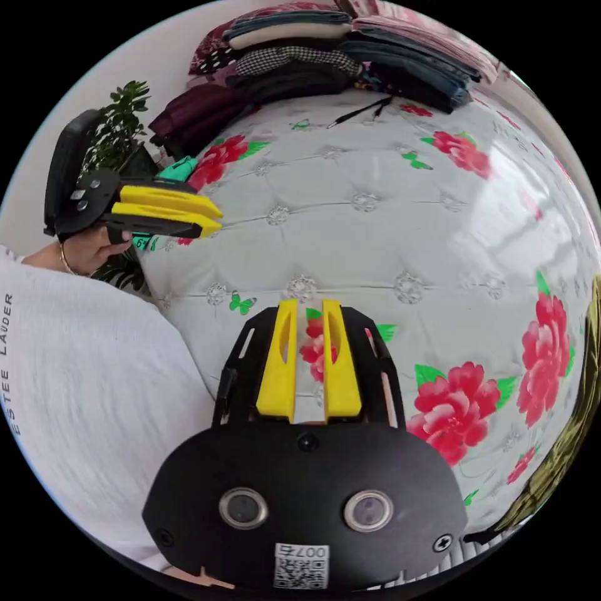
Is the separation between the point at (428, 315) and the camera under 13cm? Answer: No.
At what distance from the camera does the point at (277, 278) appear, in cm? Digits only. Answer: 25.6
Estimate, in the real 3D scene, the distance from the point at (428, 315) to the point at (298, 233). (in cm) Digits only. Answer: 22.0
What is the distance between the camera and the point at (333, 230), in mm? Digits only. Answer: 247
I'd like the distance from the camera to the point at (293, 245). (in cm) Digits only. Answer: 26.1
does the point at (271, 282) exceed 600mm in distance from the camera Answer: No.
